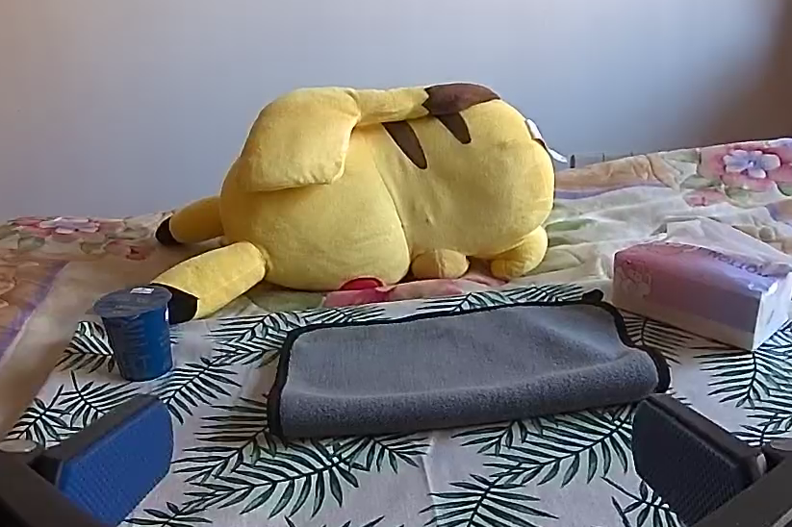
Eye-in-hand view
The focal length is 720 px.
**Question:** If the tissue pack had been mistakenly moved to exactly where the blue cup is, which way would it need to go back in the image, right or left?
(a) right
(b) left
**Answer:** a

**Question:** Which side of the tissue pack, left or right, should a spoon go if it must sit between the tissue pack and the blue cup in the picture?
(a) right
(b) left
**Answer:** b

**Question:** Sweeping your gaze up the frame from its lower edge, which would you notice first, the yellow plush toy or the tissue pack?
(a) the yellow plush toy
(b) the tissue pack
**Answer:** b

